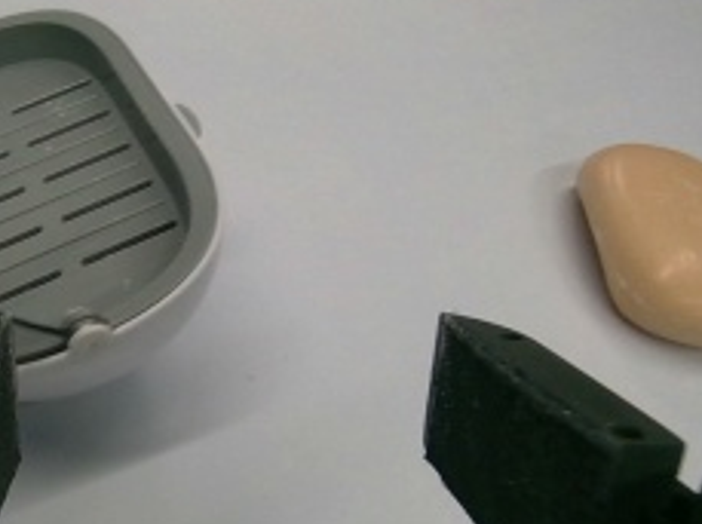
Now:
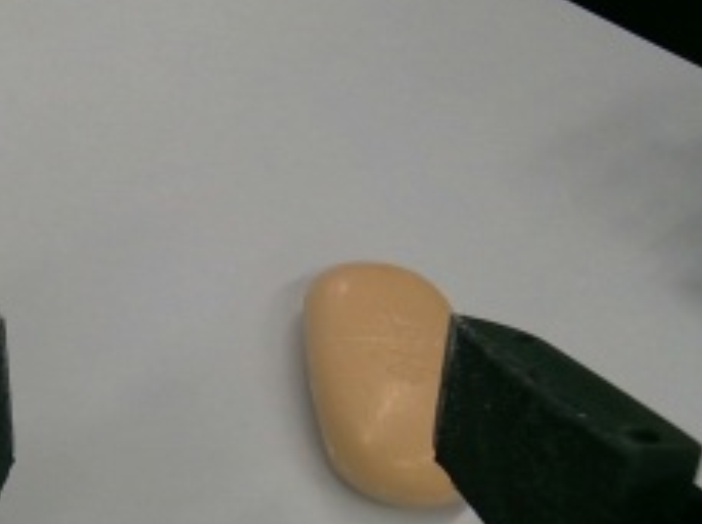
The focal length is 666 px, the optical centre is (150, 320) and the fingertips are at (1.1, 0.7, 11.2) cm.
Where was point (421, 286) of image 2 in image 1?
[700, 167]
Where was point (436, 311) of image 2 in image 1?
out of view
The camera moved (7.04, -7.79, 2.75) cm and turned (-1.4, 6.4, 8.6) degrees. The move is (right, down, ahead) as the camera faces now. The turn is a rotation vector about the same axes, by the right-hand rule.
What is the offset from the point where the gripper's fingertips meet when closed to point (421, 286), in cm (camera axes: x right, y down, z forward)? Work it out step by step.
Match in image 1: (700, 167)
Lens distortion: small
Corrected for the turn = (700, 167) rotated by (1.4, -6.4, -8.6) degrees = (561, 93)
Shift in y = 93 - 286 = -193 px
Pixels from centre = 93 - 320 = -227 px
Depth = (focal length × move down - pixels from centre × move ahead) / shift = (666 × (-7.79) - (-227) × 2.75) / (-193) = (-5188.14 - (-624.25)) / (-193) = -4563.89 / (-193) = 23.6 cm
Right of the camera = (x - centre x) × depth / focal length = (421 - 150) × 23.6 / 666 = 9.6 cm
Down from the camera = (y - centre y) × depth / focal length = (286 - 320) × 23.6 / 666 = -1.2 cm
From the fingertips = (right, down, depth) - fingertips = (9.6, -1.2, 23.6) - (1.1, 0.7, 11.2) = (8.5, -1.9, 12.4) cm
Would closing now pinch that exact spot? no
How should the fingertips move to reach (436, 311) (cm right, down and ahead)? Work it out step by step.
Match in image 1: out of view, so can't triangulate
Depth ≈ 22.8 cm
Right of the camera = (x - centre x) × depth / focal length = (436 - 150) × 22.8 / 666 = 9.8 cm
Down from the camera = (y - centre y) × depth / focal length = (311 - 320) × 22.8 / 666 = -0.3 cm
From the fingertips = (right, down, depth) - fingertips = (9.8, -0.3, 22.8) - (1.1, 0.7, 11.2) = (8.7, -1.0, 11.6) cm
Would closing now pinch that exact spot? no
